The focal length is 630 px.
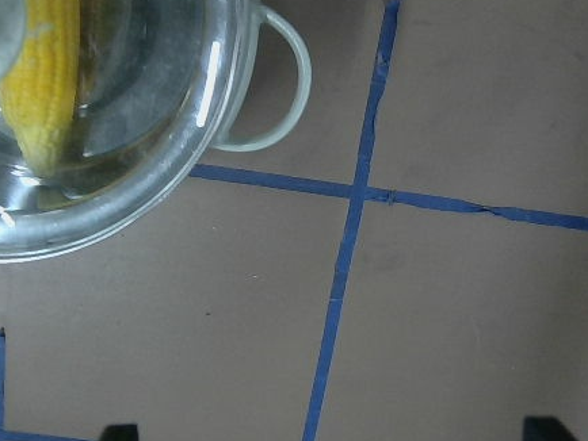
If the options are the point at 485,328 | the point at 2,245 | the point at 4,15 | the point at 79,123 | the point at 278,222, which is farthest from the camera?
the point at 485,328

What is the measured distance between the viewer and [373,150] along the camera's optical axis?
432 millimetres

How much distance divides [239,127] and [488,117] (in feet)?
0.553

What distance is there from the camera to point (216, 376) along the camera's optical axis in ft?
1.592

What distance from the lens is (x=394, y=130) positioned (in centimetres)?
42.8

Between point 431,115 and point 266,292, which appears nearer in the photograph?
point 431,115

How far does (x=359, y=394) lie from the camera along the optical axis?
494mm

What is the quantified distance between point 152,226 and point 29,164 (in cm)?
11.2

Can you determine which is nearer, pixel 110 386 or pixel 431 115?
pixel 431 115

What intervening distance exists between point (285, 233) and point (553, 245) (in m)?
0.194

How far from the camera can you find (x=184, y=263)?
1.491 feet

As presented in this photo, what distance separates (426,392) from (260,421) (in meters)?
0.131

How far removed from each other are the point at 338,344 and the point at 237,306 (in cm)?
8.2

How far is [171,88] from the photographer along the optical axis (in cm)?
36.2

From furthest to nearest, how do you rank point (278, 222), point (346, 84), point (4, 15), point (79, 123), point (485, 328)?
point (485, 328), point (278, 222), point (346, 84), point (79, 123), point (4, 15)

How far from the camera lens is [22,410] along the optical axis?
0.490 m

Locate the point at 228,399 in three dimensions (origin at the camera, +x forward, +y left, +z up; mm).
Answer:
(492, 51, -140)

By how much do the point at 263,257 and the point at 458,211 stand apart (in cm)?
14.2

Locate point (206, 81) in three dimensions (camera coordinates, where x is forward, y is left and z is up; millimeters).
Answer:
(291, 41, 65)

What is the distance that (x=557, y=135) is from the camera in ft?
1.421

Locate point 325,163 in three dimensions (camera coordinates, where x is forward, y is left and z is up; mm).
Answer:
(434, -22, 40)

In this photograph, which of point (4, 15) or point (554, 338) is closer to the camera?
point (4, 15)

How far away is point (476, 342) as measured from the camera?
1.586 ft
